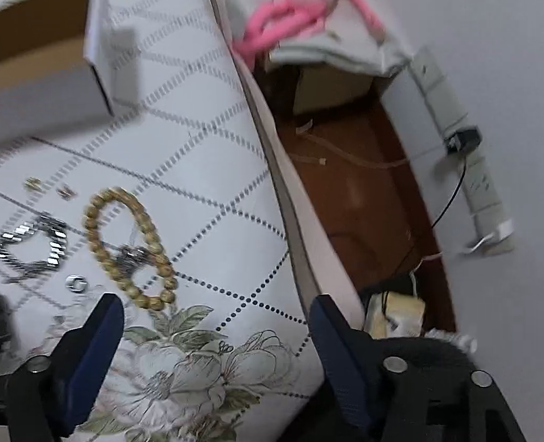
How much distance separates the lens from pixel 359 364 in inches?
3.03

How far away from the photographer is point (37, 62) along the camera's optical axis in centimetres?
22.5

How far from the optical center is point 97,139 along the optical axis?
0.738 feet

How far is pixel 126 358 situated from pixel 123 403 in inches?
1.39

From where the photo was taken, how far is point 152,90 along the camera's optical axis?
245mm

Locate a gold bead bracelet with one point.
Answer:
(127, 245)

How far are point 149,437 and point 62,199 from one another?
0.191 meters

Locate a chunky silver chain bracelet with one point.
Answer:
[31, 250]

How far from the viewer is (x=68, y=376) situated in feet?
0.198

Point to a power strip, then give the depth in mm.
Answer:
(474, 169), 541 mm

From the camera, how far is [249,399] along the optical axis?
20.5 cm

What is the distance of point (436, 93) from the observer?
577 millimetres

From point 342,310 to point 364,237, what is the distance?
0.519m

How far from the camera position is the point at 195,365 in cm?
20.3

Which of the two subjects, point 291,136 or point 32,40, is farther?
point 291,136

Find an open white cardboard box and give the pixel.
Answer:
(20,81)

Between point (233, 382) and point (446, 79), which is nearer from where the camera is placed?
point (233, 382)

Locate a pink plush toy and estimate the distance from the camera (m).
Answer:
(302,2), 0.626 m

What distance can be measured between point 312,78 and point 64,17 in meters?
0.499

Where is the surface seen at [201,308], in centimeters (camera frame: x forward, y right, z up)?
(21.4, -4.7, -6.1)

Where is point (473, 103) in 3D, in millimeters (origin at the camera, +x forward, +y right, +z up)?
(496, 393, 214)

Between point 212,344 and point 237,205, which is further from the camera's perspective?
point 237,205
